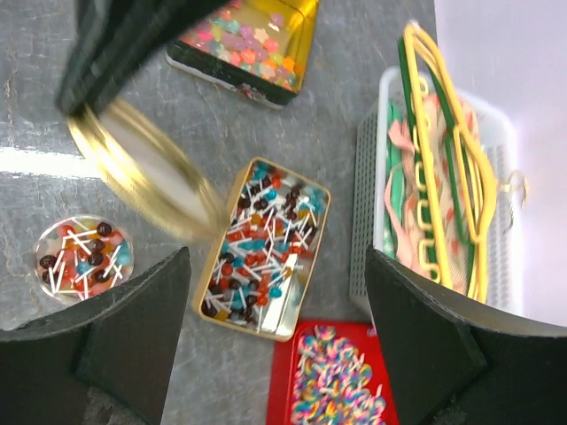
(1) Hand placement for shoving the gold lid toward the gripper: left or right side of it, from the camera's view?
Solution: Left.
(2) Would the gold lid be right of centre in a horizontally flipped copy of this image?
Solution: Yes.
